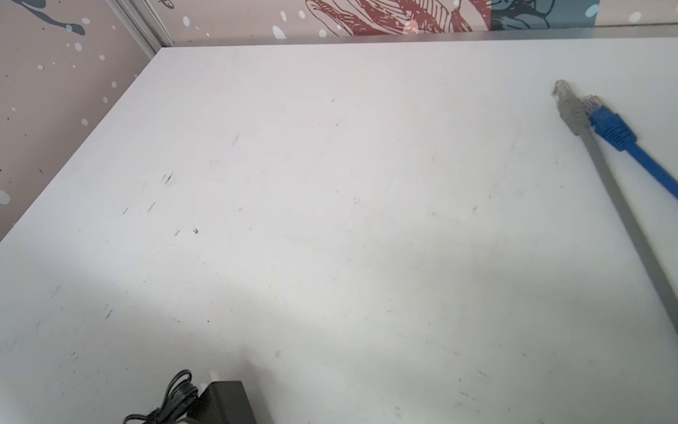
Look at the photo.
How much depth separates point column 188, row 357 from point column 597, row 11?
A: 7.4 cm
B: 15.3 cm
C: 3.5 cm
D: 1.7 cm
A: 7.4 cm
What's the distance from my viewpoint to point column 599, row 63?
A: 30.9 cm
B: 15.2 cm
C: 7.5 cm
A: 30.9 cm
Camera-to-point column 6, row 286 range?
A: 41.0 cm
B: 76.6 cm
A: 41.0 cm
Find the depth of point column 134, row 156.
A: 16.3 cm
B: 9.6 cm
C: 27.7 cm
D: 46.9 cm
D: 46.9 cm
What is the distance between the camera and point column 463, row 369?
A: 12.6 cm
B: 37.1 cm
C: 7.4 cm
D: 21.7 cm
D: 21.7 cm
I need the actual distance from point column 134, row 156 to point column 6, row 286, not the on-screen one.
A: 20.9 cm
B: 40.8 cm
A: 20.9 cm
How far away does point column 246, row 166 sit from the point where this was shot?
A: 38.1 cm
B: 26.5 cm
A: 38.1 cm
